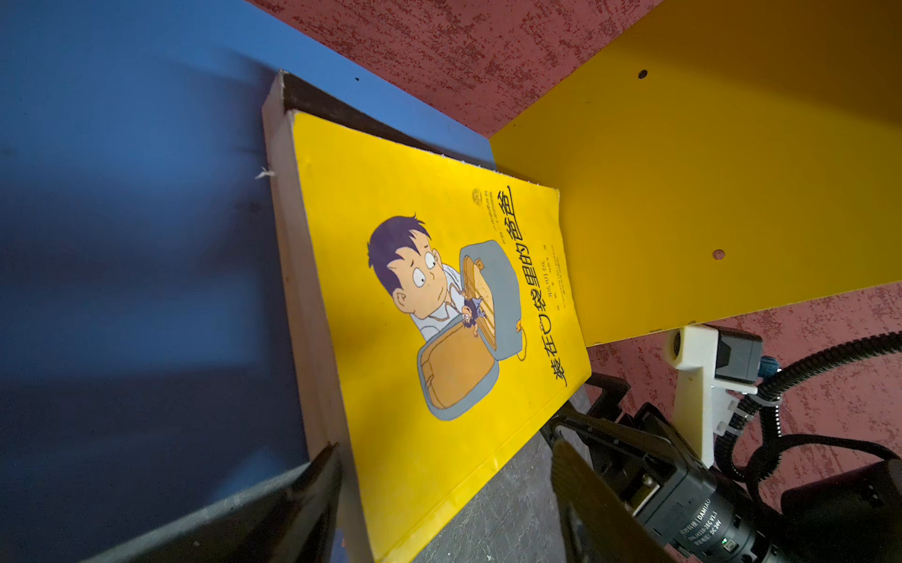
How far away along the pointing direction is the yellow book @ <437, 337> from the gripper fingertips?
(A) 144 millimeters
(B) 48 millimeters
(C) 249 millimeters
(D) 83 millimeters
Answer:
(B) 48 millimeters
